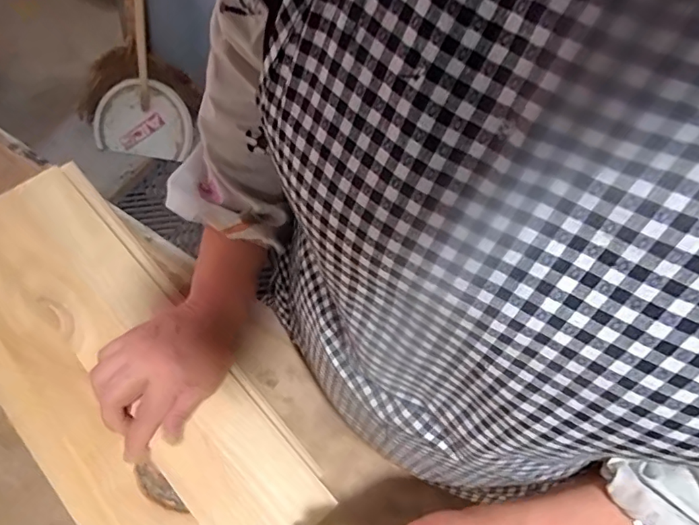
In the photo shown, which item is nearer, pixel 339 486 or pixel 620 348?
pixel 620 348

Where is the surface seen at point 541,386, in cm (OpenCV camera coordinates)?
(7.2, 4.9, 21.0)

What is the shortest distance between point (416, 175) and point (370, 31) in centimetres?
5.0

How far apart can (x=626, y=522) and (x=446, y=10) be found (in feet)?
0.982

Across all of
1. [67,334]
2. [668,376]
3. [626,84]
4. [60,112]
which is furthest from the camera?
[60,112]

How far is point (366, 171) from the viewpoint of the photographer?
0.199m

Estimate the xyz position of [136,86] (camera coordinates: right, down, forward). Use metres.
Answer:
(-0.629, -0.510, 1.479)

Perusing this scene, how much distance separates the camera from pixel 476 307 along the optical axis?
20.3 cm

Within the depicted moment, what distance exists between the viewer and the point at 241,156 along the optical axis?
0.396 m

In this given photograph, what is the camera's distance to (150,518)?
1.258ft

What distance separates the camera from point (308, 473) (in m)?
0.429

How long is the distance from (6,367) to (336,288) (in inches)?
13.54

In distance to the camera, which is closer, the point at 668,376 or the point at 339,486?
the point at 668,376

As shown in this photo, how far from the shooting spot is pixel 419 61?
0.591ft

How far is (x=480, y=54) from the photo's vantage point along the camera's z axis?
17.7cm

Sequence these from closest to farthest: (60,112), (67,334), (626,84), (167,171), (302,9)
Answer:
(626,84) < (302,9) < (67,334) < (167,171) < (60,112)

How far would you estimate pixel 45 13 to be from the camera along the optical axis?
1.697 metres

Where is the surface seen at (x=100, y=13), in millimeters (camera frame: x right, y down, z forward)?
(-879, -865, 1780)

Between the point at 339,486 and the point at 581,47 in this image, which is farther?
the point at 339,486

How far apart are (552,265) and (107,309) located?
410 millimetres

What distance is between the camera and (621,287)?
18.0 cm

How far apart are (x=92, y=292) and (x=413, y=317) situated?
1.192ft

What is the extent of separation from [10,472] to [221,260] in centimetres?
27.9
